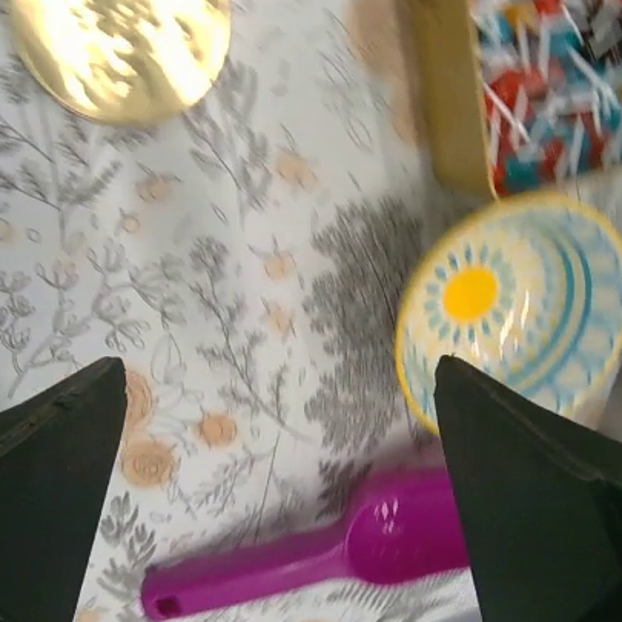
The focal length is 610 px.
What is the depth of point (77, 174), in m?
0.26
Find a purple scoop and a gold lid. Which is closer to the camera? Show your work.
Purple scoop: pixel (400, 533), depth ≈ 33.7 cm
Gold lid: pixel (120, 9), depth ≈ 23.1 cm
Depths: 23.1 < 33.7
Answer: gold lid
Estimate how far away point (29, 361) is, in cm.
27.9
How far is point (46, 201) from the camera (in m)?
0.26
